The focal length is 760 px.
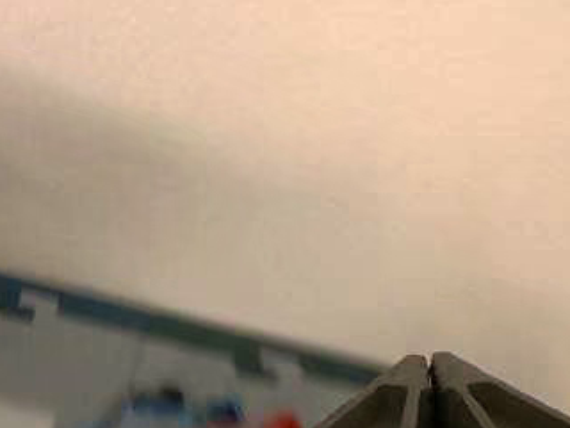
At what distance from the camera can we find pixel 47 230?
1.388 ft

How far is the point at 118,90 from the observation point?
44.0cm

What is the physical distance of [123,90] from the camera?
440mm

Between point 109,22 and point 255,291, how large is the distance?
18.2cm

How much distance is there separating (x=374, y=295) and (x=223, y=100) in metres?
0.137

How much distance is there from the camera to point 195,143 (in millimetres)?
422

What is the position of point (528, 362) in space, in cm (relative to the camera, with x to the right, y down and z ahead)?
(11.9, 7.3, 35.4)

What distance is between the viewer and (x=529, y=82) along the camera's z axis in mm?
396

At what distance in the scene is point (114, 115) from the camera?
1.432 feet

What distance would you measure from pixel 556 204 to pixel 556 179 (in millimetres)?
14

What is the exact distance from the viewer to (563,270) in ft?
1.194

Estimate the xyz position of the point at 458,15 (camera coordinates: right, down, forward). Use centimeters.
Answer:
(9.7, -11.0, 41.5)

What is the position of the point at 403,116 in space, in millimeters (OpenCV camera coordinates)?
(65, -52, 404)

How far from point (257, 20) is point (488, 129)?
0.473 feet

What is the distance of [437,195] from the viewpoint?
387 mm

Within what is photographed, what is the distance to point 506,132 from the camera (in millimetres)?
391
